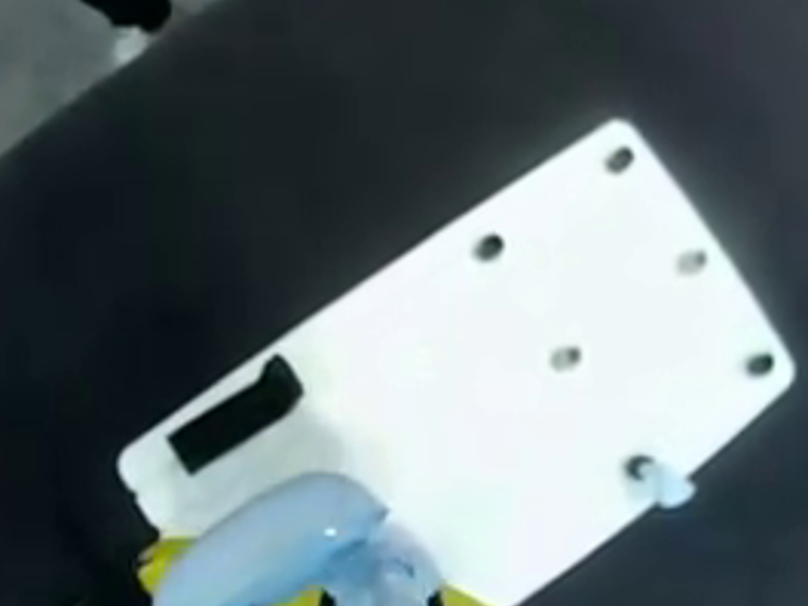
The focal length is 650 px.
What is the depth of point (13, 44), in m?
1.099
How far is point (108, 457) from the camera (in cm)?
28.5
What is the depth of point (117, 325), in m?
0.291
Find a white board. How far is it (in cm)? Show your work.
Pixel: (482, 341)
Opposite edges: (365, 279), (561, 571)
Size in the image = sqrt((561 - 365)^2 + (571 - 279)^2) = 352 px
Physical size: about 15.9 cm
Distance = focal length * physical size / size in the image = 650 * 15.9 / 352 = 29.4 cm
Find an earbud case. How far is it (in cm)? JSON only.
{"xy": [264, 558], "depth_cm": 10.2}
